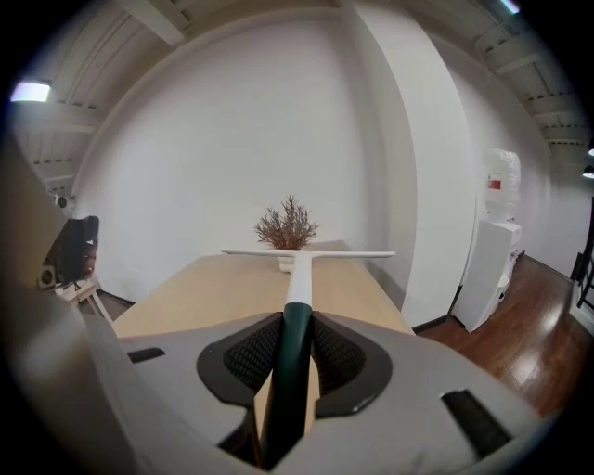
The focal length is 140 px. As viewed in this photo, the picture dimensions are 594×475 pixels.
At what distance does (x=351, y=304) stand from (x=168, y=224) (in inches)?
50.77

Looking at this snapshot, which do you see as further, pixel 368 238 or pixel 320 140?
pixel 368 238

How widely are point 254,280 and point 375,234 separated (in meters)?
0.75

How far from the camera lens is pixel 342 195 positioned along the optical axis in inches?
30.23

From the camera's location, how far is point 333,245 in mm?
768

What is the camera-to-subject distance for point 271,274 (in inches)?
21.69

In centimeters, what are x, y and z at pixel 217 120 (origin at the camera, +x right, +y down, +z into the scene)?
(-49.6, -72.2, 64.3)

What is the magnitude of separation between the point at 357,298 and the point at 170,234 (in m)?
1.30

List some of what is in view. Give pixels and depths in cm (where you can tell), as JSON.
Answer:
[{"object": "blade", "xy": [310, 253]}, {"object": "dark green handle", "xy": [291, 357], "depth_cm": 8.3}]

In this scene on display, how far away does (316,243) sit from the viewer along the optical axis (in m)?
0.84

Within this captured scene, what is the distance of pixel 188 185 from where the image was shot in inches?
30.21

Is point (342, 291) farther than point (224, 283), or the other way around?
point (224, 283)

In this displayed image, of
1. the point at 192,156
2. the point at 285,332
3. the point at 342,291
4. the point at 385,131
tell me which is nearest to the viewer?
the point at 285,332

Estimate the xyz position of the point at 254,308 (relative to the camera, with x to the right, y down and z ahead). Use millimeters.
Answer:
(-123, 202, 363)

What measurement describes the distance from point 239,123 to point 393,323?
109.6cm

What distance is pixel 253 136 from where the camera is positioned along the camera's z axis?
680 millimetres

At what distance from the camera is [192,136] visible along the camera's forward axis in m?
0.67

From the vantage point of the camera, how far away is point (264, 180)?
0.76m
